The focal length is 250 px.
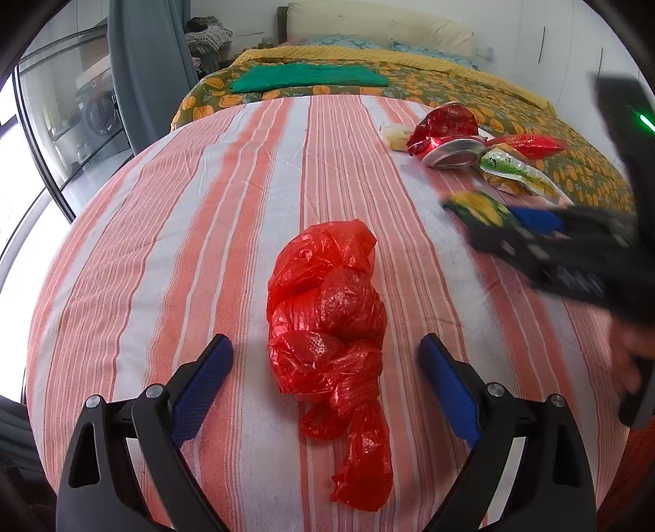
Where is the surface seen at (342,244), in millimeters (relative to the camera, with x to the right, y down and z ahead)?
(7, -12, 105)

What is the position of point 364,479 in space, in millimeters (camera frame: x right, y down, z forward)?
(12, 69, 62)

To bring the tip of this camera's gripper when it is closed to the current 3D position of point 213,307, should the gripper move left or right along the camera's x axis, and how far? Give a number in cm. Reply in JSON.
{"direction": "left", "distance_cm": 6.1}

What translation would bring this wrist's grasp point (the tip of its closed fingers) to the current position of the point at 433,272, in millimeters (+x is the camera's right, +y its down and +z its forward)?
(63, -36, 8)

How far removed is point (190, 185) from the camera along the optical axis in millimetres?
194

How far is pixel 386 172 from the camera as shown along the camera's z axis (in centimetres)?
20.3

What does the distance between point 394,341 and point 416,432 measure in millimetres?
46

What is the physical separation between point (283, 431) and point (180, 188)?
0.212m

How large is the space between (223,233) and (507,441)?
0.585 feet

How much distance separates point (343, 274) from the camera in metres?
0.095

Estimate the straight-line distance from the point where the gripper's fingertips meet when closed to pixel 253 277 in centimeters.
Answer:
5.2

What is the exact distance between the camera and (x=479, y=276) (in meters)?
0.138

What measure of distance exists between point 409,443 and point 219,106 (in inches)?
21.20

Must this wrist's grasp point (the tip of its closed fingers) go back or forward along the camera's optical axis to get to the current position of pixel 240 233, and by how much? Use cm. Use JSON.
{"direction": "forward", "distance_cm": 2.6}

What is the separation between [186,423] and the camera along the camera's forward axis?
0.203 ft

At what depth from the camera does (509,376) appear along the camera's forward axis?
0.099 m

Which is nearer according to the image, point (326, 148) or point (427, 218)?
point (427, 218)

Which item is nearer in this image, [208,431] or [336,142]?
[208,431]

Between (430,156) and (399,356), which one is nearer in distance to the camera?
(399,356)

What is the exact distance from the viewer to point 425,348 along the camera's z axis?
0.339ft

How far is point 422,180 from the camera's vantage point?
198mm

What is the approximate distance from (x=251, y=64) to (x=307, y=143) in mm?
664

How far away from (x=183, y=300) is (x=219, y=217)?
68 mm

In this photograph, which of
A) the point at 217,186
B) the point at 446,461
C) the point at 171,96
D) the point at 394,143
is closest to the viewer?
the point at 446,461

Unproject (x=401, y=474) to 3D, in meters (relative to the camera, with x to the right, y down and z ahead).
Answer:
(0.031, 0.084, 0.076)

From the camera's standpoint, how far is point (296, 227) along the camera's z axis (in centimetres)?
16.0

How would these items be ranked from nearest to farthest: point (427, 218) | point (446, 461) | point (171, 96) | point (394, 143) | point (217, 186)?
point (446, 461) < point (427, 218) < point (217, 186) < point (394, 143) < point (171, 96)
